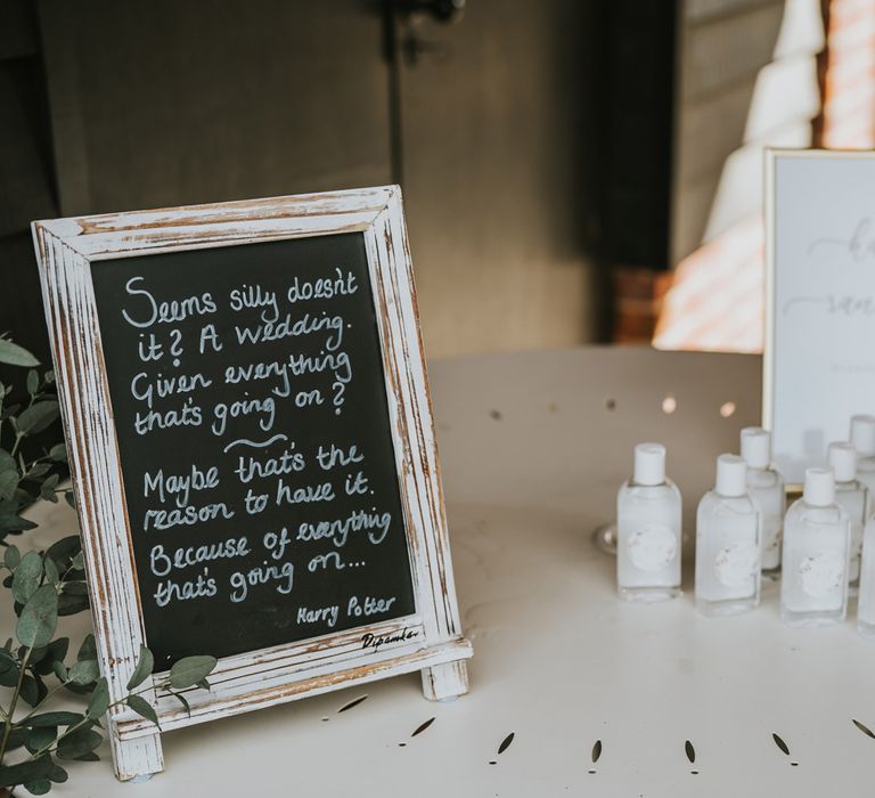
The distance between the lens and the white framed sign located at 252,450 is 44 inches.
As far as I can tell, the white distressed wooden frame located at 109,491 is 42 inches from the camera.
The 3D distance between the white framed sign located at 252,450 and the hand sanitiser bottle located at 815,555 comes to 14 inches.
